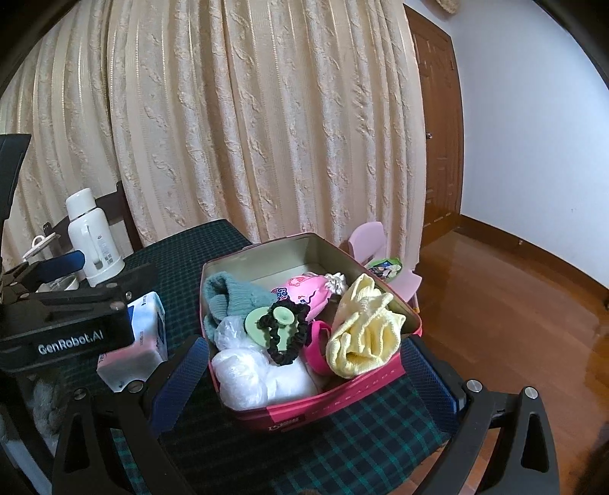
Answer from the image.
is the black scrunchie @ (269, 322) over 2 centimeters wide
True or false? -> True
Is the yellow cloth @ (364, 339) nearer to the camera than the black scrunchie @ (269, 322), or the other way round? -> The yellow cloth
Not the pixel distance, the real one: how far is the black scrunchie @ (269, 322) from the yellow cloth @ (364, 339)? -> 8.4 centimeters
